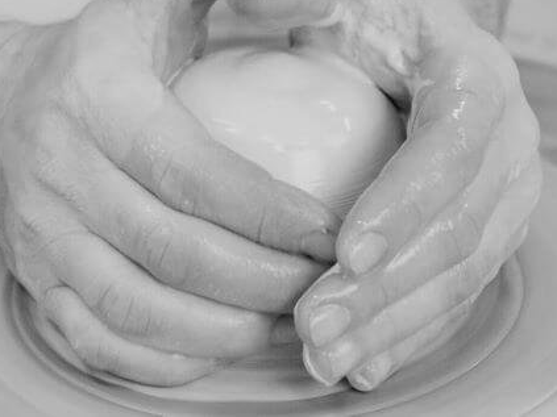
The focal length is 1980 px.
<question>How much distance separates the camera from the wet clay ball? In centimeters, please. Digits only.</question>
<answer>69.0</answer>
